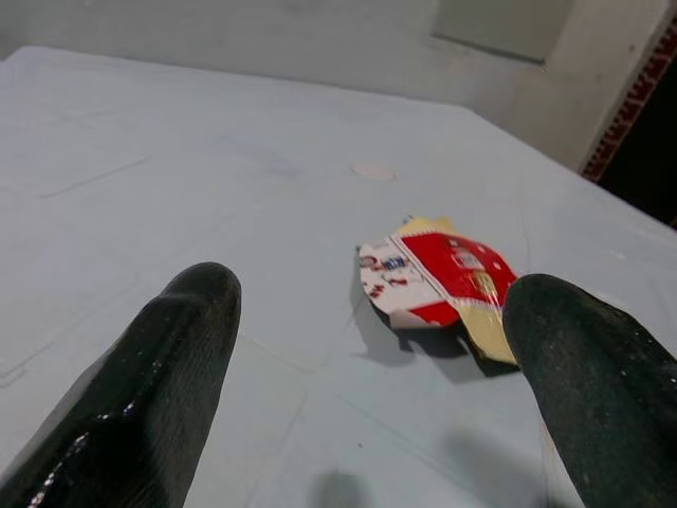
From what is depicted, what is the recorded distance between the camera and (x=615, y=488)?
6.6 cm

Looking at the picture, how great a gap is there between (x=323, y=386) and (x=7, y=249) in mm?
193

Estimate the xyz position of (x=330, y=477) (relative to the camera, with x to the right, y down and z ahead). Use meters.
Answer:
(-0.005, 0.086, 0.165)

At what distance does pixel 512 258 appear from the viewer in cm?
34.9

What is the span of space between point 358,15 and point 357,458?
33.87 inches

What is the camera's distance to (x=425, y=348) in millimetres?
236

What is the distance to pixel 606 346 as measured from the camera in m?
0.07

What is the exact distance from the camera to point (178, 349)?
65 mm

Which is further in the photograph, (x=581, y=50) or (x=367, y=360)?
(x=581, y=50)

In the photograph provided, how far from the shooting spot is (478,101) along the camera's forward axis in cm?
91.2

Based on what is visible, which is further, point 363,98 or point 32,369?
point 363,98

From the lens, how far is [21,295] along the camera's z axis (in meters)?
0.21

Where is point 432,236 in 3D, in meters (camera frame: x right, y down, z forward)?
(0.062, -0.013, 0.299)

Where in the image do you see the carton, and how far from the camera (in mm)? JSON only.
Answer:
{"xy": [439, 284], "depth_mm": 248}

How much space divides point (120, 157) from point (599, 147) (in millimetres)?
1127

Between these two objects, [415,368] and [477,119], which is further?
[477,119]

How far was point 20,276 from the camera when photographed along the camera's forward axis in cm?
22.2

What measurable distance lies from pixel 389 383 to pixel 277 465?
0.224 feet
